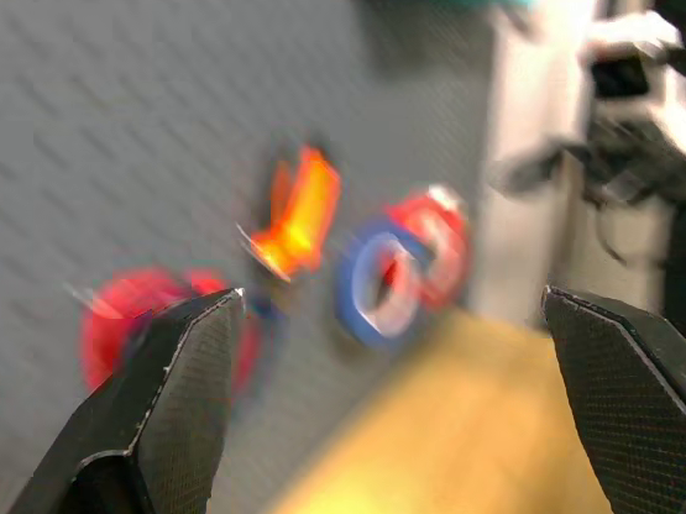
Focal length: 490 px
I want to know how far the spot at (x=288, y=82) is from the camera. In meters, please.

0.362 meters.

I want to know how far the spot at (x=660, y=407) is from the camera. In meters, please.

0.066 meters.

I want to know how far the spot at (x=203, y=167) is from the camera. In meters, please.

0.314 meters.

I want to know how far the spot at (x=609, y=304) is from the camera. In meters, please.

0.085 meters.

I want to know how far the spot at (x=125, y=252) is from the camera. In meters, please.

0.279 meters.

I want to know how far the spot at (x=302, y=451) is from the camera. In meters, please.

0.491 meters.

